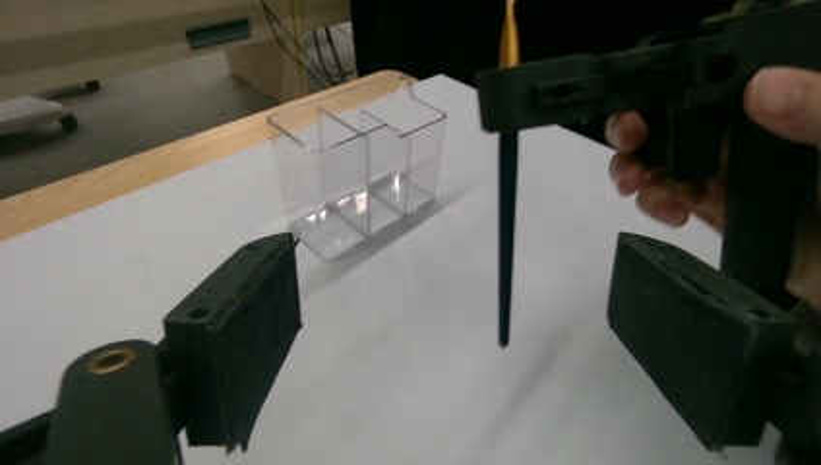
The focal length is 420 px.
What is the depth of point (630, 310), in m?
0.090
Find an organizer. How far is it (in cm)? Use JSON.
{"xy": [357, 155], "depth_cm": 28.6}
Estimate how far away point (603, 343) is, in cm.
28.8
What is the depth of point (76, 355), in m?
0.260
